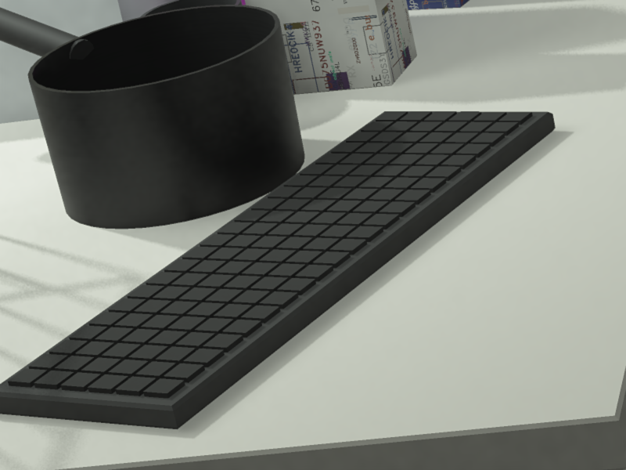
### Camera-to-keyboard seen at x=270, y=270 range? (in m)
1.56 m

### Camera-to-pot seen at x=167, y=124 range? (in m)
1.70 m

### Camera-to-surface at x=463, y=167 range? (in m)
1.66 m

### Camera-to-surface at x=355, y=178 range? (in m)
1.68 m

